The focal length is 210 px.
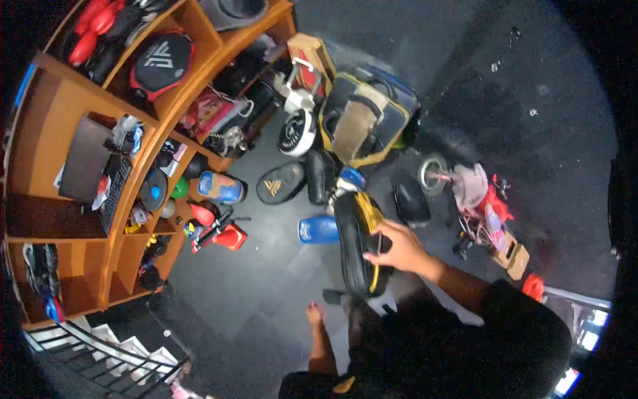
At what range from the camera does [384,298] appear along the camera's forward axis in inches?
27.21

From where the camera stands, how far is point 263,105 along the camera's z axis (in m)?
1.307

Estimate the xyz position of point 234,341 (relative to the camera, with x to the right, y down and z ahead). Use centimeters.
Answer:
(-61.0, 107.1, 127.8)

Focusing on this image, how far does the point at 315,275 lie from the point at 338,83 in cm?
122.5

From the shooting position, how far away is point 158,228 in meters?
1.310

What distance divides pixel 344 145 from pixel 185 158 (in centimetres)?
103.0

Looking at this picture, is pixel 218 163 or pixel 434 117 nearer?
pixel 434 117

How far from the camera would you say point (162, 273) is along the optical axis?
4.666ft

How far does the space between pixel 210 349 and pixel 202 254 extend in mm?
871

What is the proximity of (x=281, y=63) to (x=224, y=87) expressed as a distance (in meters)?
0.450

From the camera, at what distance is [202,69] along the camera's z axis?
0.724 meters

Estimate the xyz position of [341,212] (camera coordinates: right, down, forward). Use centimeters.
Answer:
(8.9, 2.0, 59.6)

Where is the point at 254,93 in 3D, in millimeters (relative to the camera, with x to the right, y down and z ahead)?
(-385, -755, 1202)

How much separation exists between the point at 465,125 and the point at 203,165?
1757mm

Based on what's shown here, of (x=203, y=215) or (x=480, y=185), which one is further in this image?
(x=203, y=215)

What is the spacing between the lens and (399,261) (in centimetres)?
40.8

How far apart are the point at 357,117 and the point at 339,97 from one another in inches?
6.83

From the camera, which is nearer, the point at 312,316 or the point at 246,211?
the point at 312,316

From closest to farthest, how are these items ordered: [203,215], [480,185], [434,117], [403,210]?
[480,185] → [434,117] → [403,210] → [203,215]

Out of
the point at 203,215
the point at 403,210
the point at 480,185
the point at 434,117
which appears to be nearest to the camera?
the point at 480,185

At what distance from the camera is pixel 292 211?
1.347 m

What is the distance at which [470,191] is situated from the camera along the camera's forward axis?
694mm

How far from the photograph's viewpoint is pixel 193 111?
981mm
